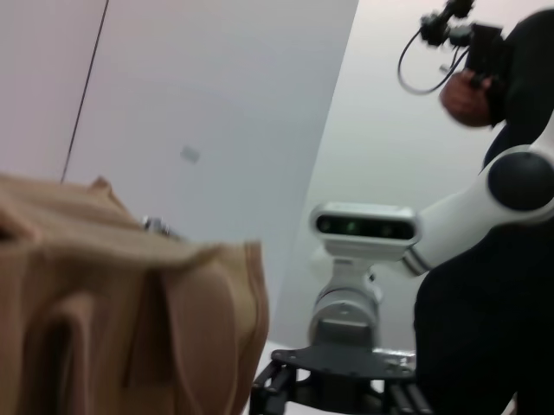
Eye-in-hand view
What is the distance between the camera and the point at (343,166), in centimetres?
It's roughly 202.5 cm from the lens.

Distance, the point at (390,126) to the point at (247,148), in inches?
I'd say 49.2 in.

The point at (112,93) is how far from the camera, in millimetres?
Somewhere near 876 mm.

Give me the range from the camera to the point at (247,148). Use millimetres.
Roughly 876 mm from the viewpoint.

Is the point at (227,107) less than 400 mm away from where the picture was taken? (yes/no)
no

